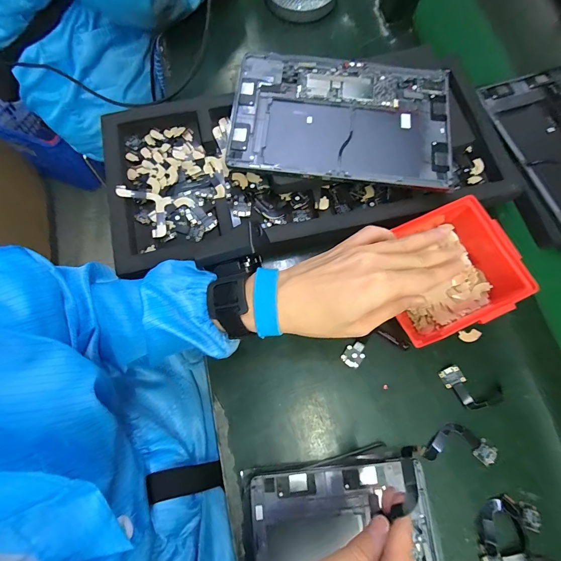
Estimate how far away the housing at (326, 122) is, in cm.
38.9
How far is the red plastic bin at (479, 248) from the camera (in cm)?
35.4
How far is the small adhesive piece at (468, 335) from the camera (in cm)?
37.2
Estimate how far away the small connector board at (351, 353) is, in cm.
36.3
